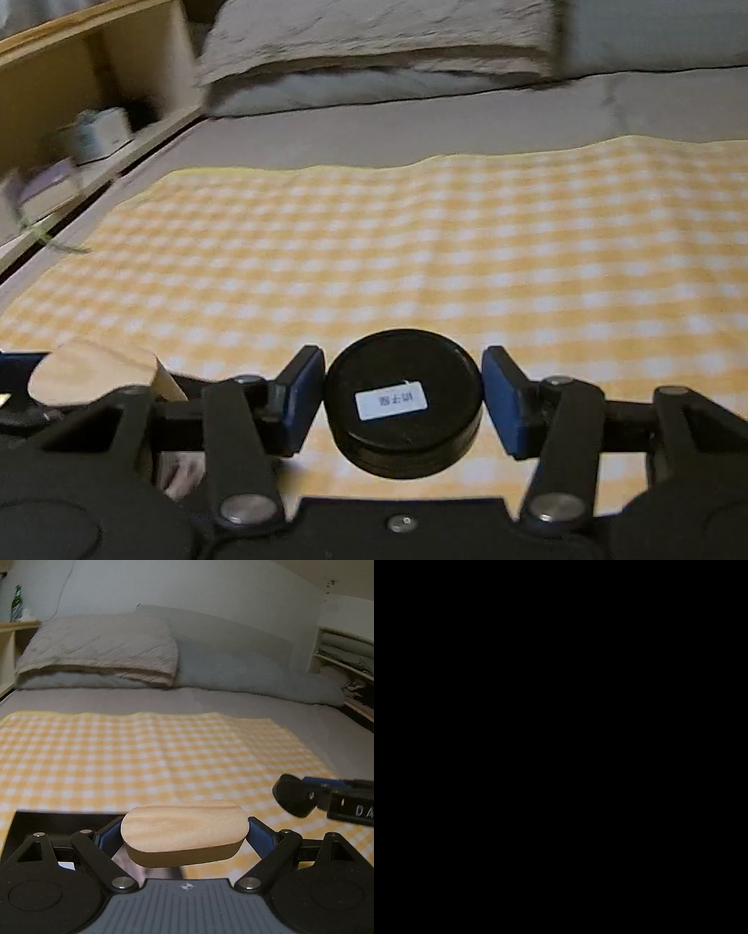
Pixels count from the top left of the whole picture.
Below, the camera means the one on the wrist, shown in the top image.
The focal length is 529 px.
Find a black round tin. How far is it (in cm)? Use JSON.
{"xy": [405, 405], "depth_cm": 12.3}
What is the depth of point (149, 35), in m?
1.025
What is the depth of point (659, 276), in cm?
40.0
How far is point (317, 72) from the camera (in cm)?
97.5
